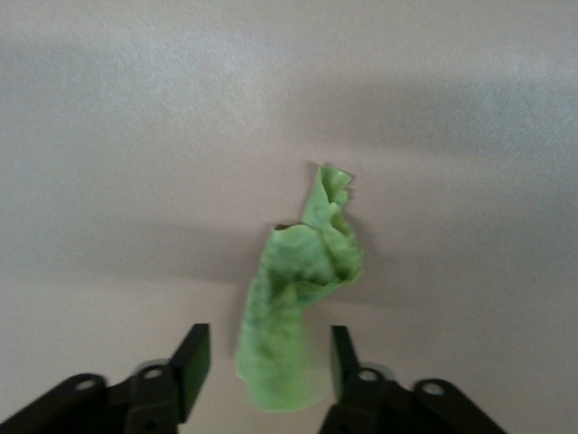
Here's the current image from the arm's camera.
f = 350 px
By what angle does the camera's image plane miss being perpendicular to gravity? 20 deg
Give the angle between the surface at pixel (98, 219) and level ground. 0 deg
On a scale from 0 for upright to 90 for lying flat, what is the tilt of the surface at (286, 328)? 70 deg
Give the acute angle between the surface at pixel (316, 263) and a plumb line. 87 deg
